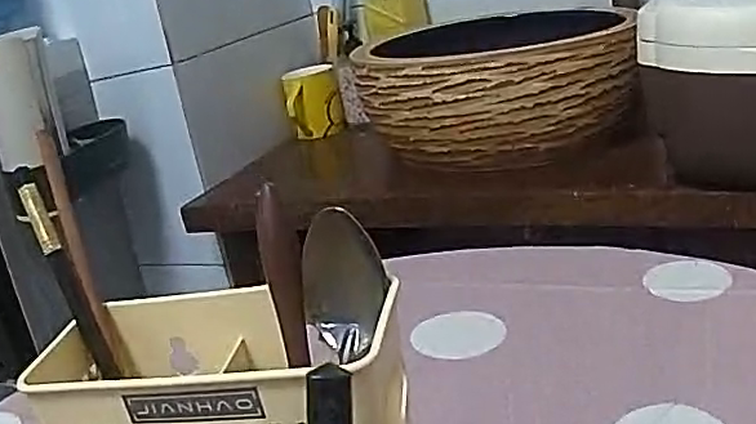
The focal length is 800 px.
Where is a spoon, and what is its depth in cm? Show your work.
Pixel: (343, 272)
Edge pixels: (303, 286), (388, 286)
Size in the image = 388 − 303 = 85 px
True size ≈ 3.3 cm
Depth = focal length × true size / size in the image = 800 × 3.3 / 85 = 31.1 cm
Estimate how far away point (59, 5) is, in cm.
104.4
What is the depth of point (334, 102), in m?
1.214
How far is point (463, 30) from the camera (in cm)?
109.8
